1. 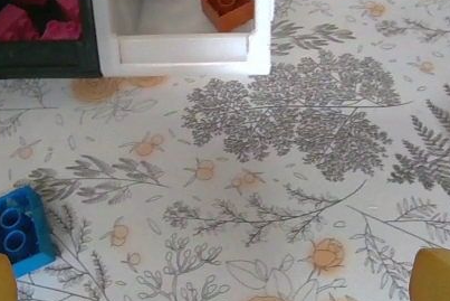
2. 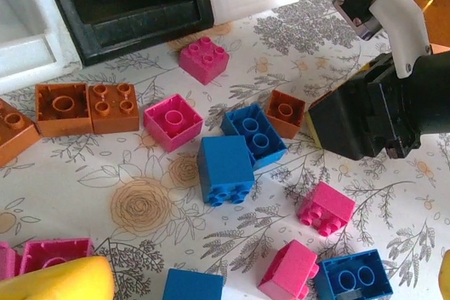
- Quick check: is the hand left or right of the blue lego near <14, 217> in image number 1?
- Right.
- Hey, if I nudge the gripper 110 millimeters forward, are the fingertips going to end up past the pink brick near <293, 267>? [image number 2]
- Yes.
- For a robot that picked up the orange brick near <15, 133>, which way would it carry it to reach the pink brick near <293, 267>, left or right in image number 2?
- Right.
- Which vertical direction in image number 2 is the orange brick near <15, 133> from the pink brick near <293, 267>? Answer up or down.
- Up.
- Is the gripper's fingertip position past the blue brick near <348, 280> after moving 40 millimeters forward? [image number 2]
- No.
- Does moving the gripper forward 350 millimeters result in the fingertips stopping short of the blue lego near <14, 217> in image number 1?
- No.
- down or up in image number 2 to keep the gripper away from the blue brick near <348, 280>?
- Up.
